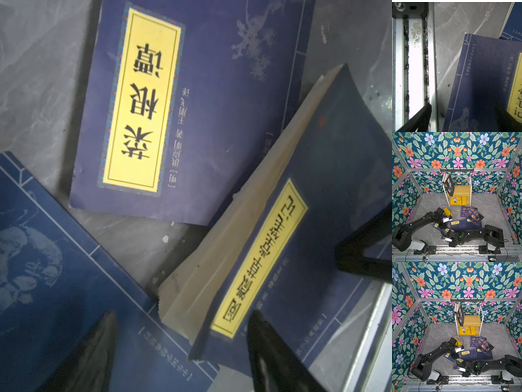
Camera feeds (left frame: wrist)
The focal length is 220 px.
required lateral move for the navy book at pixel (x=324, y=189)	right
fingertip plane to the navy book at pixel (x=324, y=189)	70mm
